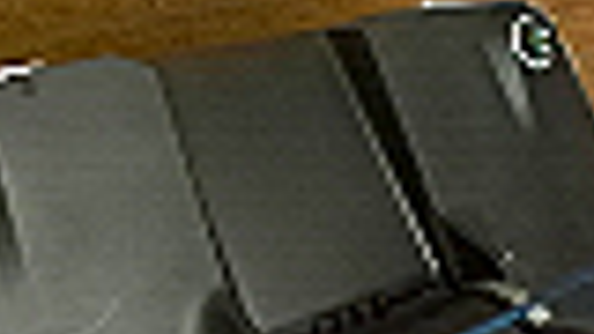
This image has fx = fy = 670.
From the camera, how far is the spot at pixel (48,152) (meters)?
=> Depth: 0.457 meters.
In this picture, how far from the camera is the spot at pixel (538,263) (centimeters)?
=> Close to 58.8 centimeters.
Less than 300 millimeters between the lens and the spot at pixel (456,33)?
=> No
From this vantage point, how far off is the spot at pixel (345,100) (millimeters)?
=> Roughly 611 millimeters from the viewpoint.
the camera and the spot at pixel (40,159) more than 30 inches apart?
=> No
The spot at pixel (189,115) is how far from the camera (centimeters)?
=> Its depth is about 55.6 centimeters.
